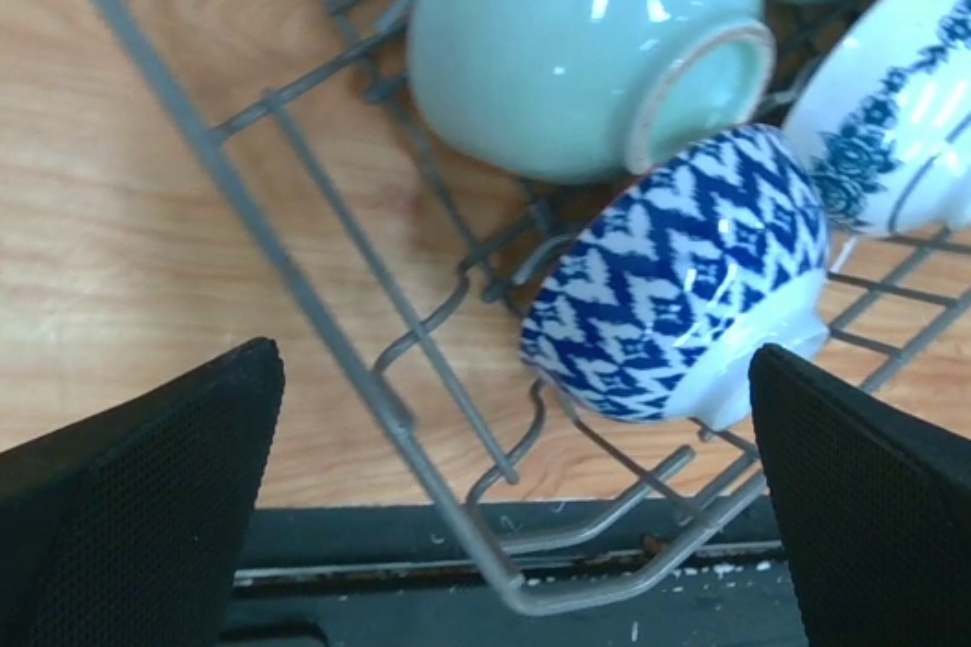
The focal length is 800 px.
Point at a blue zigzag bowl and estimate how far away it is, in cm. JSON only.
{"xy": [686, 281], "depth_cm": 21.8}
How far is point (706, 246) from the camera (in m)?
0.218
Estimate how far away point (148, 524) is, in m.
0.096
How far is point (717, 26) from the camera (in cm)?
20.4
